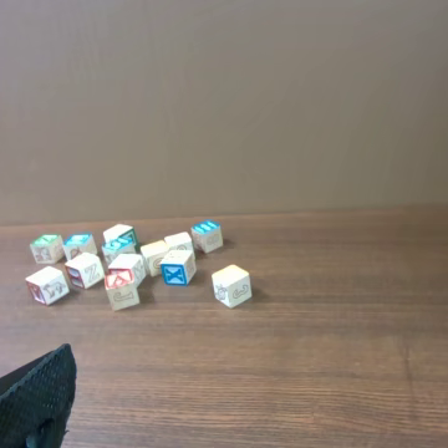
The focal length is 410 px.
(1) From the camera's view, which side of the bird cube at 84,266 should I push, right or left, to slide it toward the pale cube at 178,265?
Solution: left
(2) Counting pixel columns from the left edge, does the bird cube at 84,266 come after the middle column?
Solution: no
